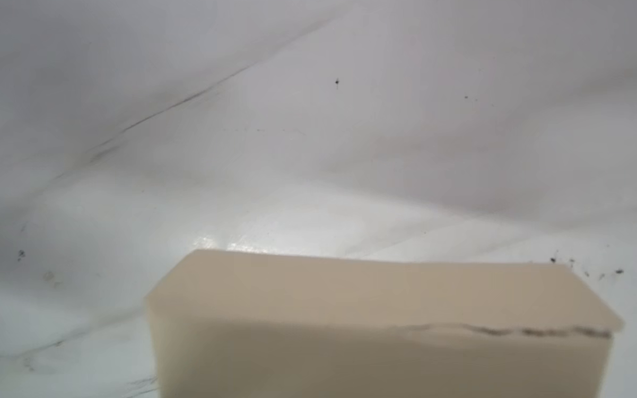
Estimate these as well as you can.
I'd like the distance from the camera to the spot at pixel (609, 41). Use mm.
142mm

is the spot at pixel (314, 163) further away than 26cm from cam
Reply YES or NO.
NO

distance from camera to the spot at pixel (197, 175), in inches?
8.2in

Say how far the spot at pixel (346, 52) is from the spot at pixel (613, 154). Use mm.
133mm

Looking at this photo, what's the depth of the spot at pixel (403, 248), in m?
0.189m

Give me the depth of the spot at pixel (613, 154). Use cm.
15.2cm

